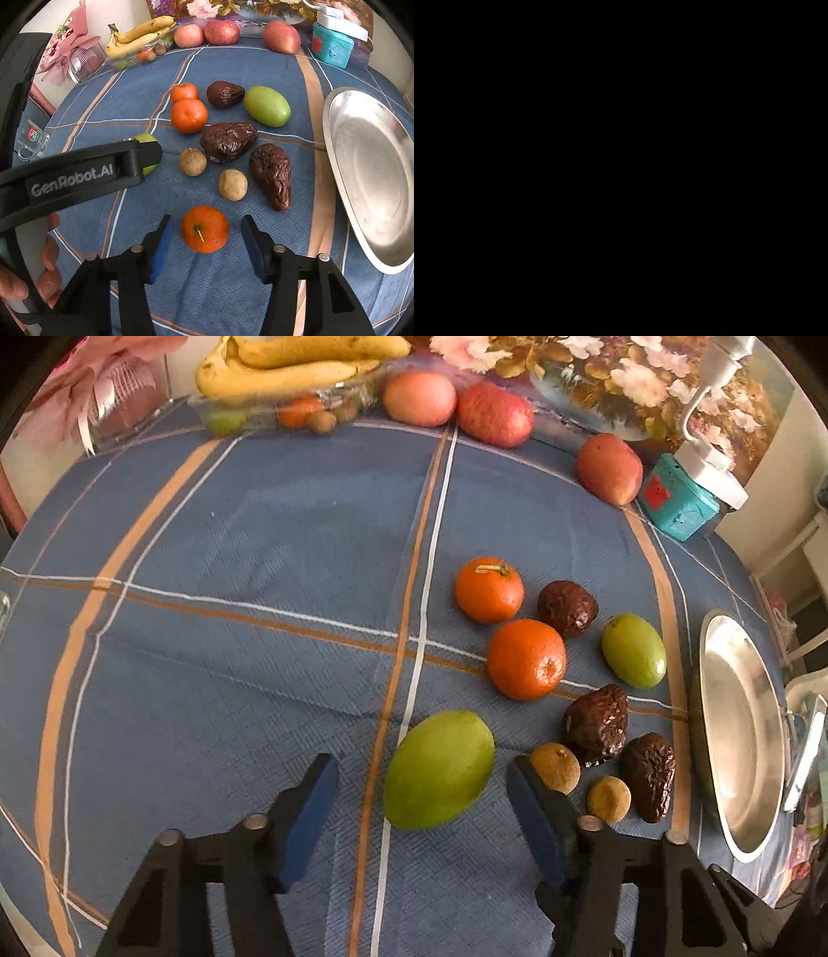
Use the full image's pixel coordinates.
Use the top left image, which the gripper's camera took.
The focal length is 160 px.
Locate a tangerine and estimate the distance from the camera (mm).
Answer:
(204, 228), 104 mm

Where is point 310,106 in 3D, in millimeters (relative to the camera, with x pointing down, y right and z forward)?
(-88, 129, 151)

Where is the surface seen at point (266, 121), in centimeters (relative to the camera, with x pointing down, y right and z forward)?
(-5.6, 6.0, 14.2)

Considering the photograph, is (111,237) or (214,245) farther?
(111,237)

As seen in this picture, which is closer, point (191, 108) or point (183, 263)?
point (183, 263)

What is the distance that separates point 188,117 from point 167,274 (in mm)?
149

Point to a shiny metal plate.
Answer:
(344, 160)

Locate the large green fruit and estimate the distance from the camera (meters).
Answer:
[145, 138], 0.142 meters

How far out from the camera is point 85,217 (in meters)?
0.158

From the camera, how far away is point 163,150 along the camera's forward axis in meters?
0.168

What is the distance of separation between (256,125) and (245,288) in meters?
0.157

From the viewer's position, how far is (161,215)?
5.55 inches

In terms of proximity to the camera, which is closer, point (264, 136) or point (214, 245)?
point (214, 245)

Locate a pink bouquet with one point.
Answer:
(69, 46)

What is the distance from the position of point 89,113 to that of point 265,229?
1.222 feet

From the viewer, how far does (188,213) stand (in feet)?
0.382

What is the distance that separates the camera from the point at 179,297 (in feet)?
0.357

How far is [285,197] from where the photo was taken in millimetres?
108

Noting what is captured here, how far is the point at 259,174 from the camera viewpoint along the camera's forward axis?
118 millimetres

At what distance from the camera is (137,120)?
19.9 centimetres

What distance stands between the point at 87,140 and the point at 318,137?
0.342 m
